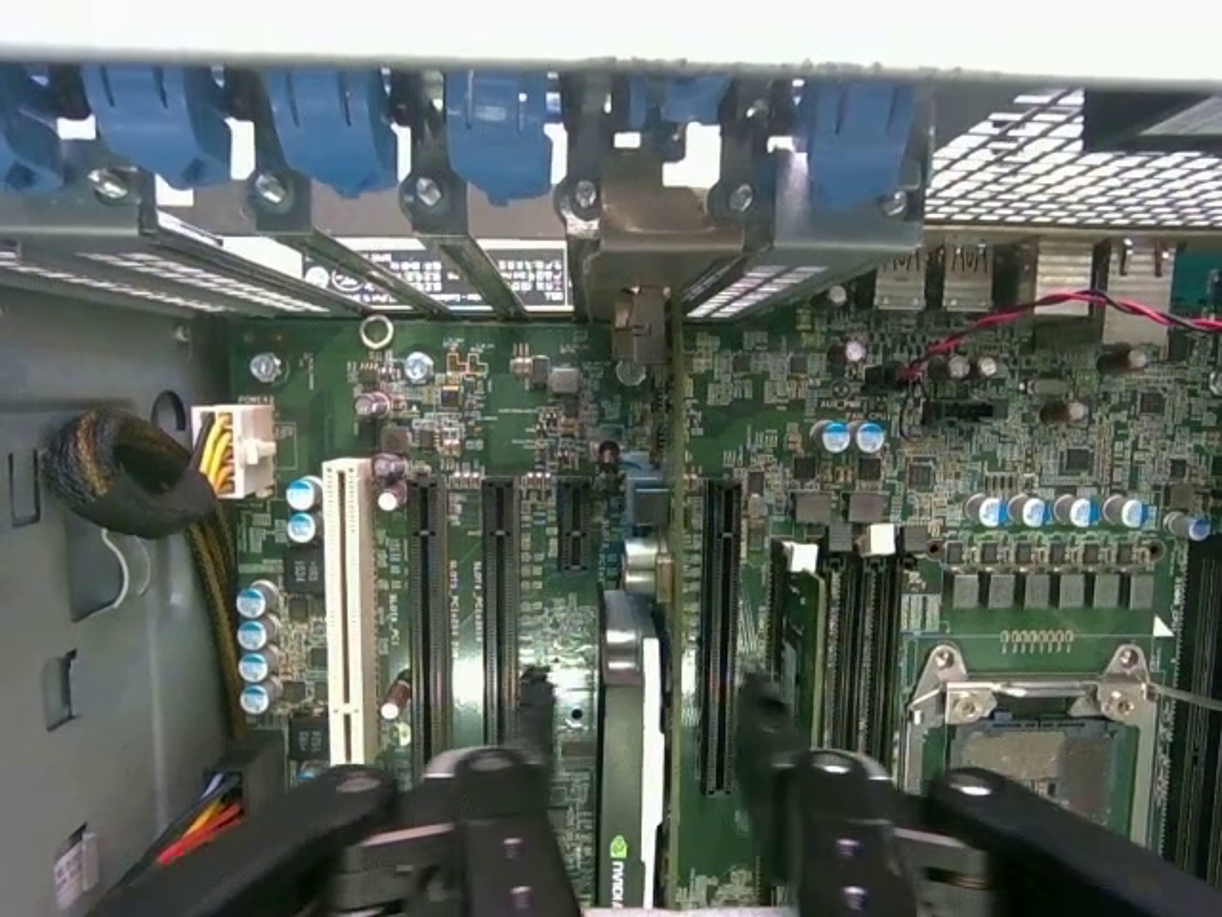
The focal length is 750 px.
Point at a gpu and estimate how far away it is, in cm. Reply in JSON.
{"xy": [631, 767], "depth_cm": 14.5}
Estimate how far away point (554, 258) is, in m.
0.122
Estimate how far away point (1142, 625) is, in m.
0.219
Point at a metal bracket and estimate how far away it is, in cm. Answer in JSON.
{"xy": [640, 237], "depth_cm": 10.0}
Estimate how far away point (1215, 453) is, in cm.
21.6
